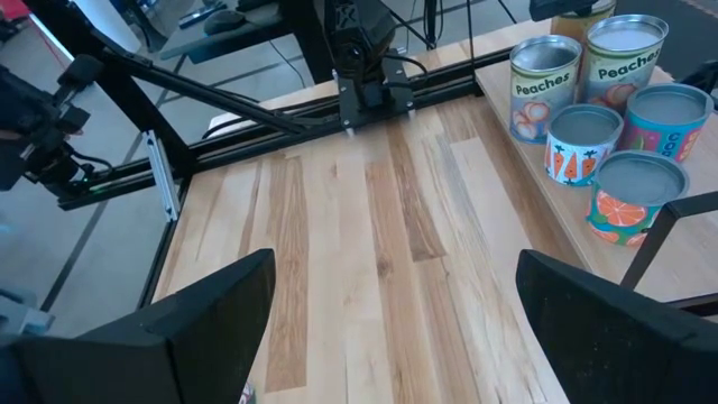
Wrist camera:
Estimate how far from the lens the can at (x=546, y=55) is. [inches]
I'd say 15 in.

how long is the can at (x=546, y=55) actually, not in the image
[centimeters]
Best guess, 11 cm.

